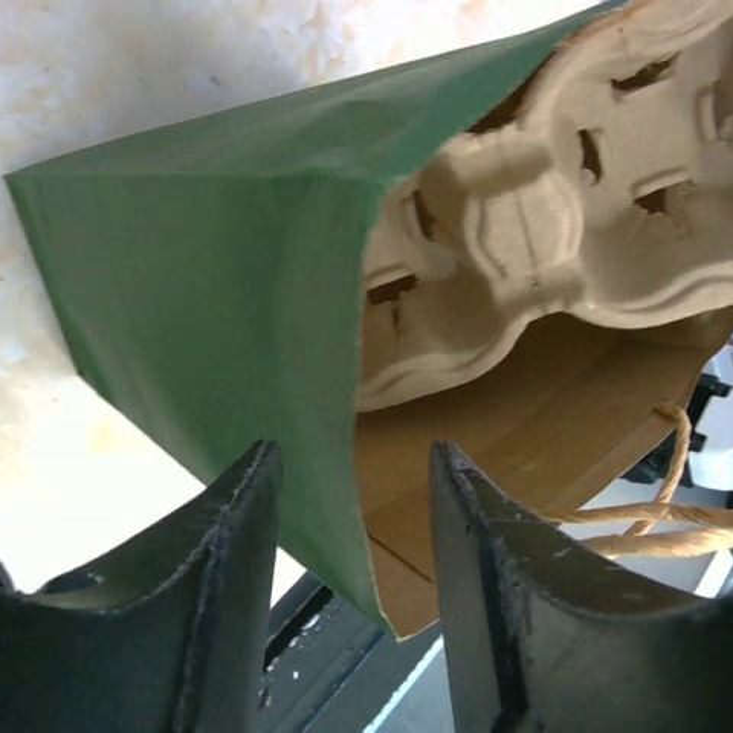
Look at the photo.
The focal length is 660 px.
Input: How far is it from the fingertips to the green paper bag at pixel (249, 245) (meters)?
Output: Approx. 0.054 m.
